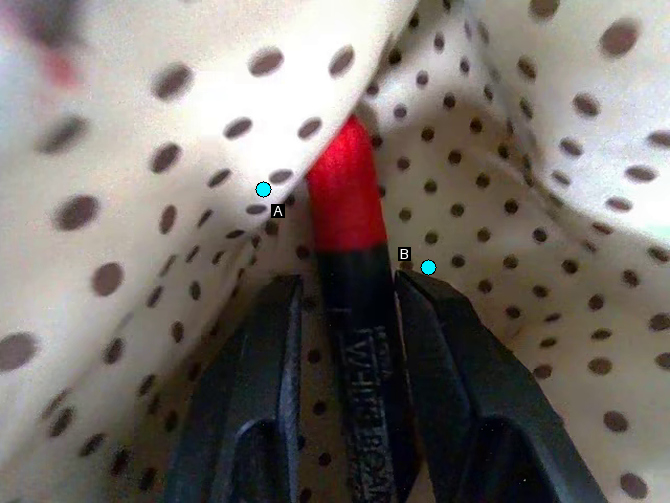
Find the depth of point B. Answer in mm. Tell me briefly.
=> Point B sits about 114 millimetres away.
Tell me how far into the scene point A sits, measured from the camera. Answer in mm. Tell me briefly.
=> Approximately 87 millimetres.
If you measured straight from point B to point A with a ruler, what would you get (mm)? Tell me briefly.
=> Close to 52 millimetres.
